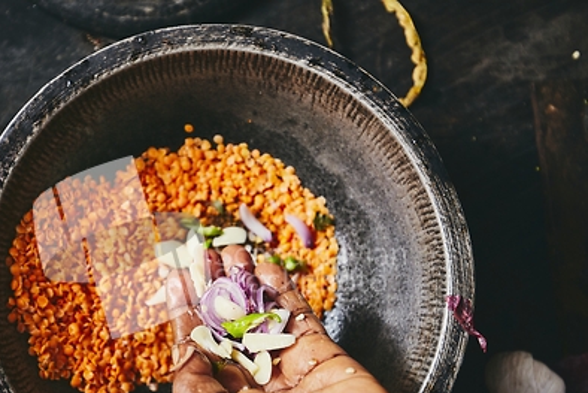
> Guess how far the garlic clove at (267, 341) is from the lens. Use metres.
0.469 meters
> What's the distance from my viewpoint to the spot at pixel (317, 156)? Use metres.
0.532 meters
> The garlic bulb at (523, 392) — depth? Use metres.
0.548 meters
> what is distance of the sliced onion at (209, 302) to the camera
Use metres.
0.486 meters
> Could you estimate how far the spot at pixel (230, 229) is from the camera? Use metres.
0.532 meters
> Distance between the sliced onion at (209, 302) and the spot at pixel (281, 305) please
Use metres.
0.038 meters
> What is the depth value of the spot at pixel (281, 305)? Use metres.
0.485 meters
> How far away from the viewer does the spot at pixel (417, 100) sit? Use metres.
0.568 meters
